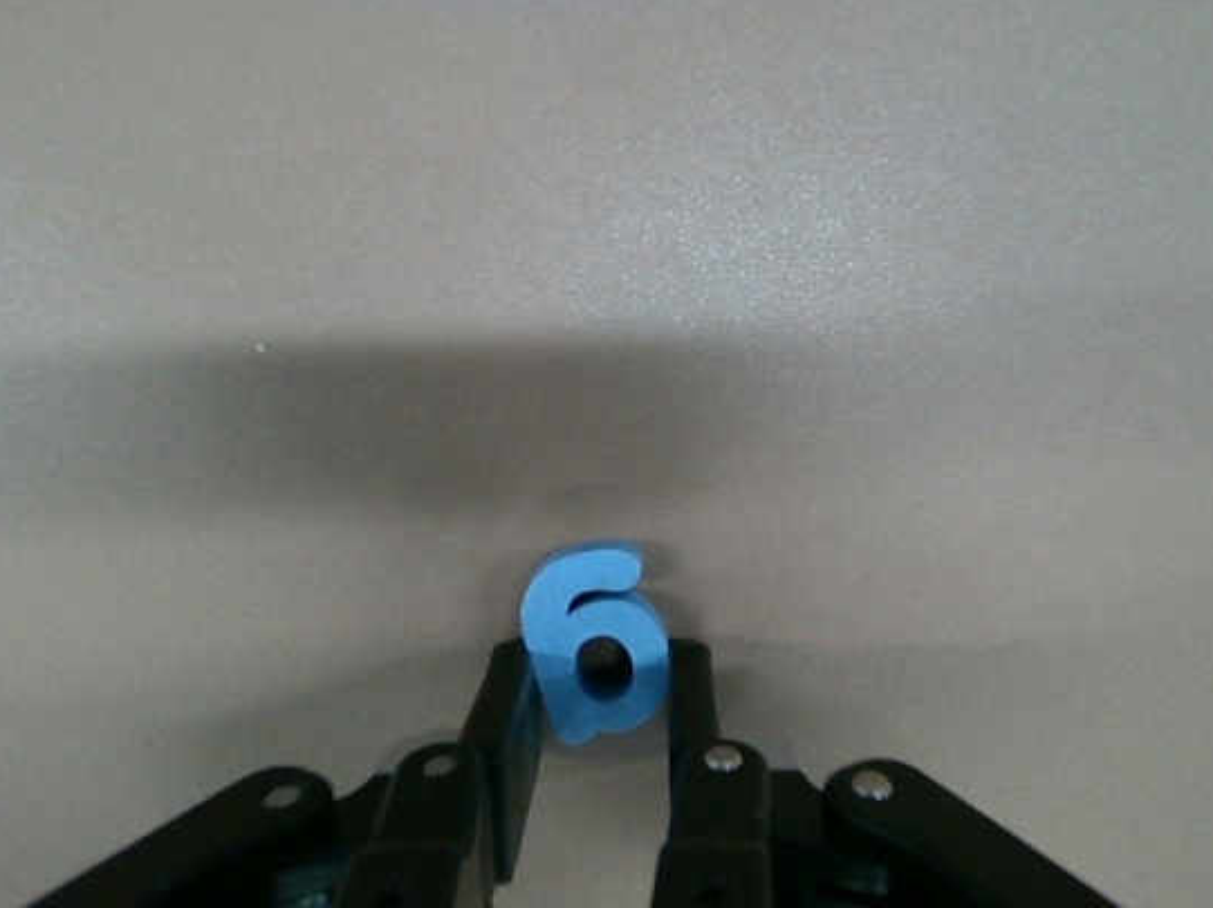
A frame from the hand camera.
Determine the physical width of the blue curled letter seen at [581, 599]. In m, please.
0.023 metres

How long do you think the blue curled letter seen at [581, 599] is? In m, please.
0.033 metres

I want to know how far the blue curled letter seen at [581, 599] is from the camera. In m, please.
0.152 metres

